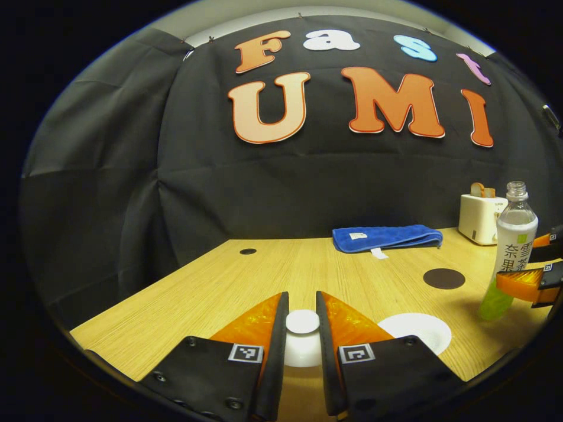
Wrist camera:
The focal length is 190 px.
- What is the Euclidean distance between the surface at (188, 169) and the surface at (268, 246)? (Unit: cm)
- 46.6 cm.
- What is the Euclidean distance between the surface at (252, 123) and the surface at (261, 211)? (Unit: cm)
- 38.2 cm.
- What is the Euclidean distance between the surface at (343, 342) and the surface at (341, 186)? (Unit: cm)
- 60.3 cm.
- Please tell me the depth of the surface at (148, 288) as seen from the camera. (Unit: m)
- 0.328 m.
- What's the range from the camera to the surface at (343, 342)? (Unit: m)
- 0.071 m.
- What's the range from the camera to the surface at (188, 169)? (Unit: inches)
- 26.7 in.
